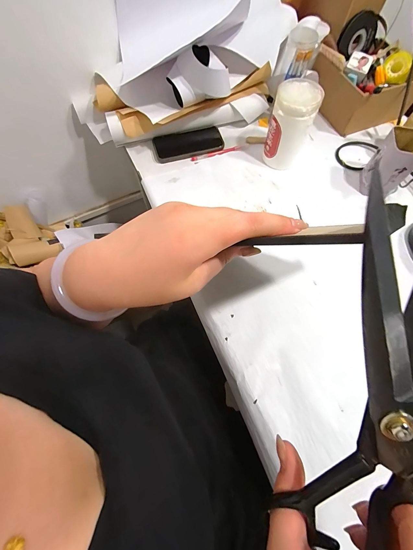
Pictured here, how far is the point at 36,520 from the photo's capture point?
6.15 inches

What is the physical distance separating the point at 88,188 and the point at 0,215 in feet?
0.910

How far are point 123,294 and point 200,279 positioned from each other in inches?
2.37

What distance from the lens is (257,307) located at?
0.454 meters

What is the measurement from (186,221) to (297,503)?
0.632 feet

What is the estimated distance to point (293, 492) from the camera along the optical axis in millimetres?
160

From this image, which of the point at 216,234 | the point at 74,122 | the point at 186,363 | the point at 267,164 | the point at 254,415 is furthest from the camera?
the point at 74,122

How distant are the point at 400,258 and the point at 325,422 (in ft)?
1.096

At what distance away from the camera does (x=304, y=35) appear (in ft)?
1.602

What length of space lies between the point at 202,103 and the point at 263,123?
0.183m

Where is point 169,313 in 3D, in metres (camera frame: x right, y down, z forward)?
(-0.084, 0.089, 0.578)

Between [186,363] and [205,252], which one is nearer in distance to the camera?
[205,252]

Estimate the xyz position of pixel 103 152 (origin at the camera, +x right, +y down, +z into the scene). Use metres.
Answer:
(-0.316, -0.376, 0.771)

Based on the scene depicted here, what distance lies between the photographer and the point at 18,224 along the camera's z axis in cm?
76.4

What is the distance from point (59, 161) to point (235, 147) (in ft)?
1.734

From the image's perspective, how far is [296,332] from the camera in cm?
43.6

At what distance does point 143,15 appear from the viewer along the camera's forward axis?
604 mm

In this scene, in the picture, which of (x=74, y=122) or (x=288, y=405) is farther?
(x=74, y=122)

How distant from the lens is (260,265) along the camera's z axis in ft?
1.567

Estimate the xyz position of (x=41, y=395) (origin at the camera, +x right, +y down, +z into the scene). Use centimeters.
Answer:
(-12.8, 9.3, 19.5)

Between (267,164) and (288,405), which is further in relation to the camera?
(267,164)

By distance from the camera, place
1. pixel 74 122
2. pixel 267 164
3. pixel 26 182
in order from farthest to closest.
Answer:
pixel 26 182 → pixel 74 122 → pixel 267 164

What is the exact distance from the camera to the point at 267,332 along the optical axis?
436 millimetres
